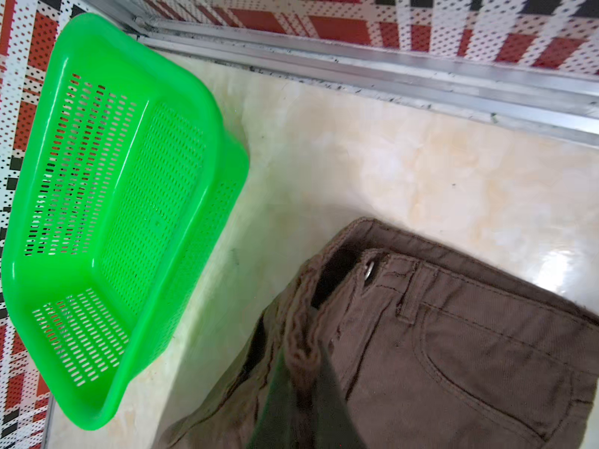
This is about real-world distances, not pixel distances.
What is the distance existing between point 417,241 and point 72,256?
1.619 feet

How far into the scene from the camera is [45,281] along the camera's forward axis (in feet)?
1.227

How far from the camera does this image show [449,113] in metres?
0.220

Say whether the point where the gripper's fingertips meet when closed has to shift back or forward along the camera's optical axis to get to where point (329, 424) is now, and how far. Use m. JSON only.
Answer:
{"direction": "back", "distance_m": 0.036}

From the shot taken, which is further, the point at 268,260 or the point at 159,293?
the point at 268,260

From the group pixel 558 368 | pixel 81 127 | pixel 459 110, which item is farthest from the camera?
pixel 81 127

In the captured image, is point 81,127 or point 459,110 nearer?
point 459,110

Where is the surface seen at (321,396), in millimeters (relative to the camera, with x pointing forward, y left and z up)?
(69, -6, -43)

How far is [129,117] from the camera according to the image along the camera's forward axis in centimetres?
35.6

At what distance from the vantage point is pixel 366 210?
0.808ft

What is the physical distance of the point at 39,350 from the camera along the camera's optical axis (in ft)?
1.038

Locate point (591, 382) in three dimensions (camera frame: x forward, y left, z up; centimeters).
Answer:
(15.3, -17.8, -9.0)

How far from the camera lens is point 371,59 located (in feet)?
0.888

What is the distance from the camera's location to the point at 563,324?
0.528 feet

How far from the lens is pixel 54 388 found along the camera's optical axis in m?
0.298

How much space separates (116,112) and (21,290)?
0.268 meters

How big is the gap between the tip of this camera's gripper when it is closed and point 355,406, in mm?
144

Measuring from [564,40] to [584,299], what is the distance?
0.185m

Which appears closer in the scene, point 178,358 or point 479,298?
point 479,298

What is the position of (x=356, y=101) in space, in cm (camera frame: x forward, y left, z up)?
(24.7, -5.6, 11.4)

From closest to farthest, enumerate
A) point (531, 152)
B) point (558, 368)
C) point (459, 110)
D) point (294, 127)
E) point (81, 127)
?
point (558, 368), point (531, 152), point (459, 110), point (294, 127), point (81, 127)

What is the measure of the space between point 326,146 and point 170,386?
1.220 feet

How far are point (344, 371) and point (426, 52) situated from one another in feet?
0.977

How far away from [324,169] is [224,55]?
0.670ft

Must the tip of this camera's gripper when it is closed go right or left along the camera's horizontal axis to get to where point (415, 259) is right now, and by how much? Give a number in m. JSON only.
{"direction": "right", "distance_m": 0.088}

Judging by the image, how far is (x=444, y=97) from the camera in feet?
0.761

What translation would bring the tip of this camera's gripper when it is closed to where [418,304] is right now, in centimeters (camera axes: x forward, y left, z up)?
(9.3, -8.9, -0.6)
